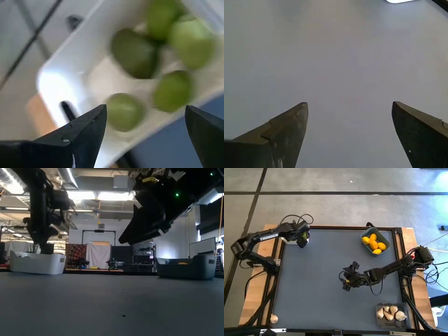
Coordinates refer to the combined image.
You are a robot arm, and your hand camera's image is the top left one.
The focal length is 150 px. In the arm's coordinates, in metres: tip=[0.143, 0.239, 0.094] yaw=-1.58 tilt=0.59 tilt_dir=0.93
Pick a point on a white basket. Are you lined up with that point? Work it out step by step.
White basket: pixel (71, 60)
Going straight down, the gripper lands at: (168, 103)
Gap right in the image ≈ -0.126 m
Gap up in the image ≈ 0.052 m
Image right, in the arm's axes = (cos(yaw), sin(yaw)) = (cos(-1.58), sin(-1.58)) = (-0.009, -1.000)
Image up, in the arm's axes = (-sin(yaw), cos(yaw)) = (1.000, -0.009)
Move = gap right × image right + gap up × image up = -0.126 × (-0.009, -1.000) + 0.052 × (1.000, -0.009) = (0.053, 0.126) m
Goal = tip + move = (0.143, 0.239) + (0.053, 0.126) = (0.196, 0.365) m
Length of the move = √(0.053² + 0.126²) = 0.137 m
Lined up (within 0.02 m)? 0.137 ≥ 0.02, so no
